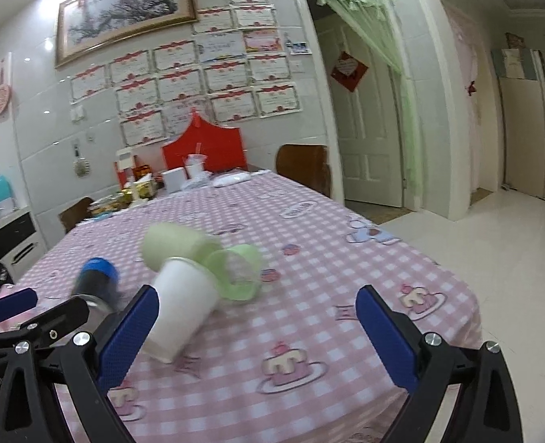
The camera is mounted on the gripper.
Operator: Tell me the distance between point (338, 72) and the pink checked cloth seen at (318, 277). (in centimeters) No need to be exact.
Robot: 239 centimeters
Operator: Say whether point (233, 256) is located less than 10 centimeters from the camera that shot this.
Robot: no
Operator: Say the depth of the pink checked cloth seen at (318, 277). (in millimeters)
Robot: 287 millimeters
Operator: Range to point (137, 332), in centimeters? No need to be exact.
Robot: 8 centimeters
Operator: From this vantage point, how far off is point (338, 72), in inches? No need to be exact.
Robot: 80 inches
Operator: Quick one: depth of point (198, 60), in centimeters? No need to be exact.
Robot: 117 centimeters
